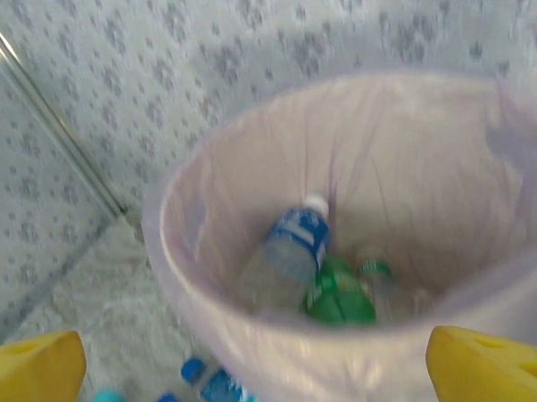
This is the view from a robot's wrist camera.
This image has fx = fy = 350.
Question: Suppose the green bottle at (337, 300) was the goal and the gripper had been traveling to the right as the camera sees it. Has it overshot or stopped short?
Answer: stopped short

Question: If this photo were flipped upside down, would the white cap at (316, 201) appear below the green bottle at (337, 300)?
Answer: yes

Question: If I rotate the picture 90 degrees clockwise, is the gripper above or below the green bottle at (337, 300)?
Answer: above

